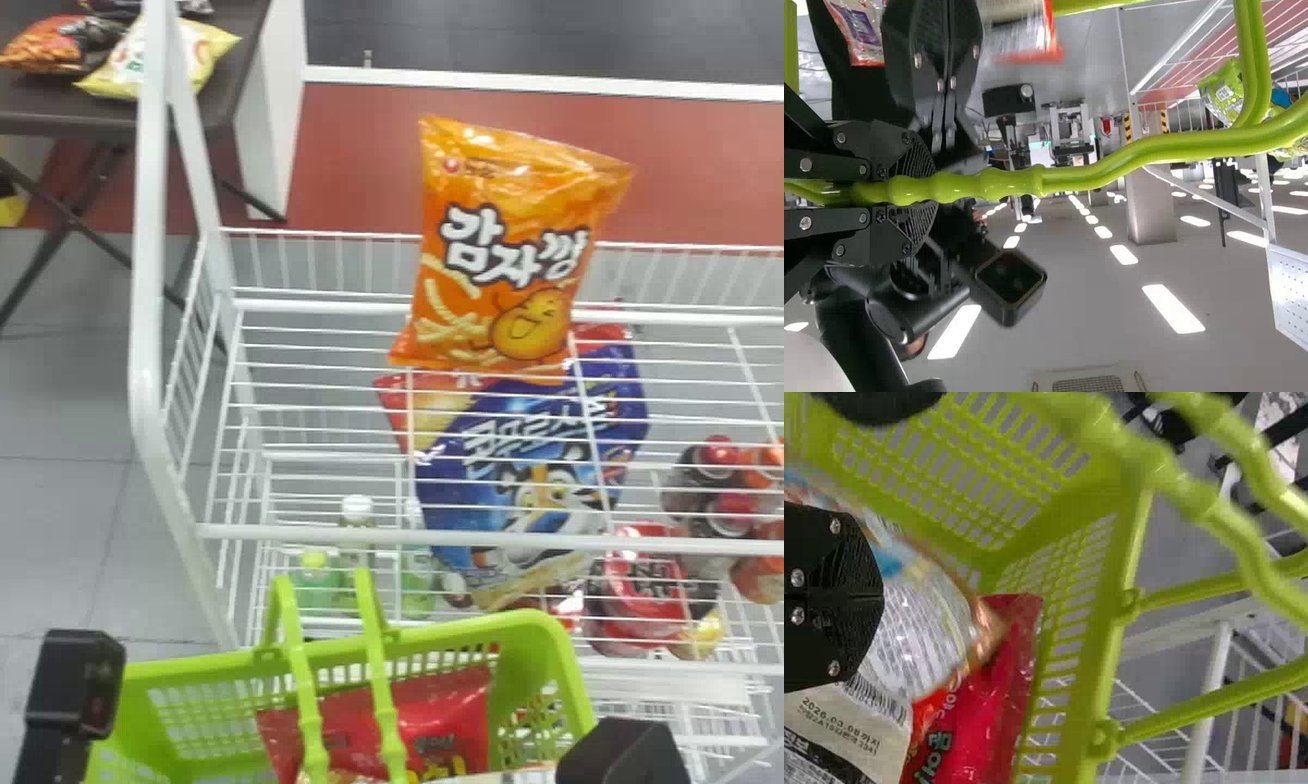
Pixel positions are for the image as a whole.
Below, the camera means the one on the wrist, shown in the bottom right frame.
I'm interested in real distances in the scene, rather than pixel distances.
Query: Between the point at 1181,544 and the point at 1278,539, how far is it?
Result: about 0.75 m
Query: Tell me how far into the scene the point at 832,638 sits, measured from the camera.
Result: about 0.14 m
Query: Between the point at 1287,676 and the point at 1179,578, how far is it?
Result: about 1.86 m
